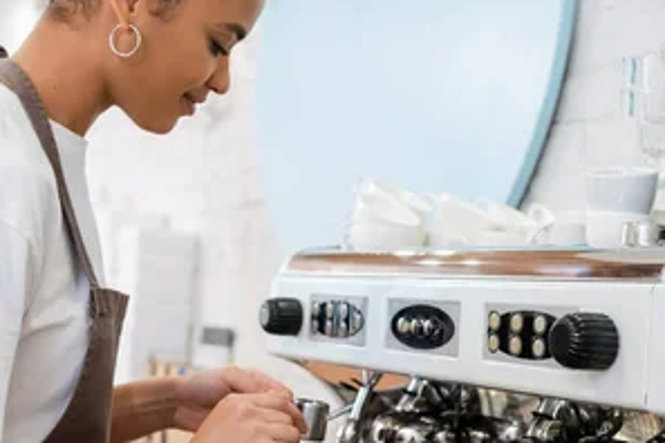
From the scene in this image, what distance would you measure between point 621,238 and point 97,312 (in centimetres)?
45

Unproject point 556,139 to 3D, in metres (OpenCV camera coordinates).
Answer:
(0.32, -0.12, 1.85)

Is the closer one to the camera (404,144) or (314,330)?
(314,330)

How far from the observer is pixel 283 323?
1334 mm

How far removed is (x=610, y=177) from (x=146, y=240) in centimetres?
227

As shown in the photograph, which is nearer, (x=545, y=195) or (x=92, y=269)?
(x=92, y=269)

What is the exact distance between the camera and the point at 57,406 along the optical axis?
1.07 m

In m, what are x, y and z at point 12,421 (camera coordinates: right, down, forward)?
(-0.26, 0.17, 1.04)

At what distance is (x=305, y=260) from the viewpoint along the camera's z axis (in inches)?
54.2

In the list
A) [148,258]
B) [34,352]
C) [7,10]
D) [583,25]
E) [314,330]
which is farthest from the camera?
[7,10]

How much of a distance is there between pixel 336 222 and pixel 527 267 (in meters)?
1.45

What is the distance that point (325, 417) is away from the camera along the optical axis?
1.27m

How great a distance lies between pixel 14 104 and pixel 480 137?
103 cm

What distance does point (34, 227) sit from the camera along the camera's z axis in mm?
979

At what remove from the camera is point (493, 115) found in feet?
6.38

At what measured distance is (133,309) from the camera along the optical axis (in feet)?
10.8

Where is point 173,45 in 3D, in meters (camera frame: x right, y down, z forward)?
(-0.14, -0.16, 1.14)

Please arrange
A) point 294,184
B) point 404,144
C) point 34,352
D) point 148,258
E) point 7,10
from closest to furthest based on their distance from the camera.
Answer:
point 34,352 < point 404,144 < point 294,184 < point 148,258 < point 7,10

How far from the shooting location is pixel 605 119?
1752mm

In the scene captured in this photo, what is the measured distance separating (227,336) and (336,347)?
1.86 meters

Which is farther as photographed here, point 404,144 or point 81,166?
point 404,144

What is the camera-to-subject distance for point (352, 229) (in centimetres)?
144

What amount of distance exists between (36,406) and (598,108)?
99 centimetres
